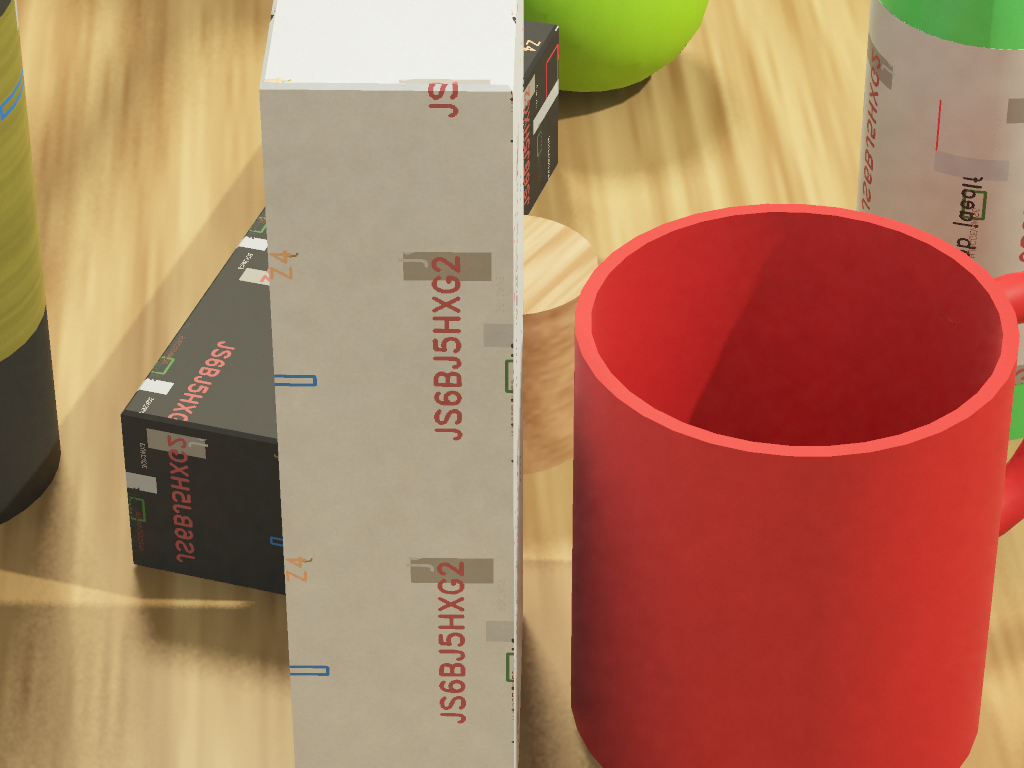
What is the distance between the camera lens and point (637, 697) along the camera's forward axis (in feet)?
2.057

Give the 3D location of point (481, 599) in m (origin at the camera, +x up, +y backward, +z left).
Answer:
(-0.037, -0.573, 0.005)

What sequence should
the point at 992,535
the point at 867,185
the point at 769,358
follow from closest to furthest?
the point at 992,535 → the point at 769,358 → the point at 867,185

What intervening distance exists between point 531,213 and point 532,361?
0.107 meters

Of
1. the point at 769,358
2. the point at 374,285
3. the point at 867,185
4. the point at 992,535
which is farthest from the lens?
the point at 867,185

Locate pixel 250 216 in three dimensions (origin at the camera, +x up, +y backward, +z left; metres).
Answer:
(0.040, -0.807, 0.063)

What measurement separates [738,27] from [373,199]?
37.0 centimetres

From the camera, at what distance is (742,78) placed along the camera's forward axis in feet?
2.819

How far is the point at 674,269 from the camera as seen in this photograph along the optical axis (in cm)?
64.3

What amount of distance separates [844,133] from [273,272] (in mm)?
329

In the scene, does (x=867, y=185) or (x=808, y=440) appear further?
(x=867, y=185)

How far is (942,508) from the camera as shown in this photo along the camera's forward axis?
597 millimetres

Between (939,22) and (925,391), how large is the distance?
7.9 cm

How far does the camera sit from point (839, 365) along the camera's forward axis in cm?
66.1

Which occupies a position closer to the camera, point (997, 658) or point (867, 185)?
point (997, 658)

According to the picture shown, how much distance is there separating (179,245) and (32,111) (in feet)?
0.245

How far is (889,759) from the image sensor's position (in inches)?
24.66

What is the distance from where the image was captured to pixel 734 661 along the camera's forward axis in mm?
609

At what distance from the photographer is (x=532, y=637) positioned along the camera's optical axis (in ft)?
2.229

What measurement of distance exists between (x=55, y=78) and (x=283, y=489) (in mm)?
325

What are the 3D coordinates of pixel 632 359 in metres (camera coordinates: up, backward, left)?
(0.005, -0.646, -0.023)

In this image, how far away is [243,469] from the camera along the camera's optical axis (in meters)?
0.673
